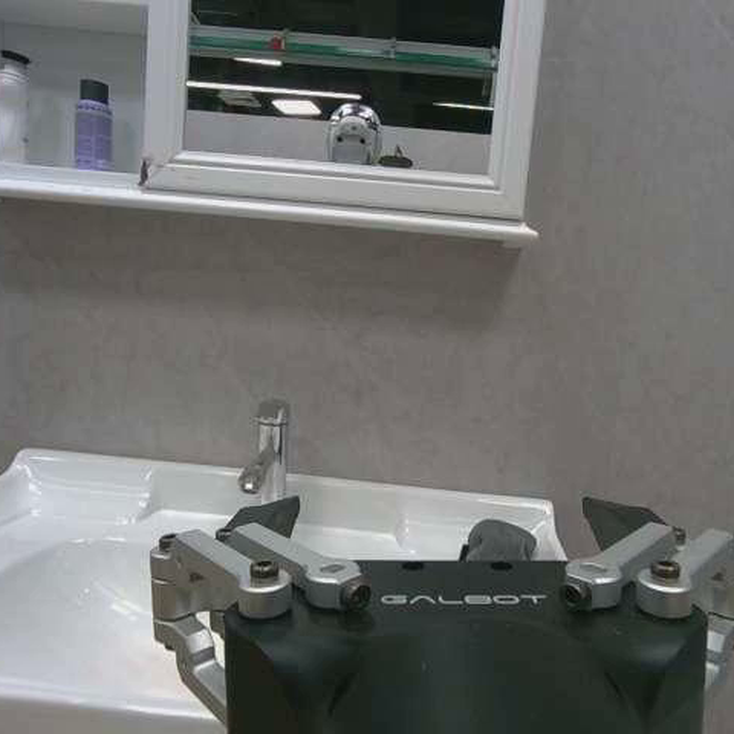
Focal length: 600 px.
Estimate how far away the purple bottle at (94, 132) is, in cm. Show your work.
Physical span: about 11.5 cm
Endpoints: (94, 80), (94, 168)
Span in the image = 168 - 80 = 88 px
Distance = focal length * physical span / span in the image = 600 * 11.5 / 88 = 78.4 cm
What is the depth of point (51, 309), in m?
0.880
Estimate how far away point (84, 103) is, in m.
0.776
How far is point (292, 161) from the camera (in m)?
0.735
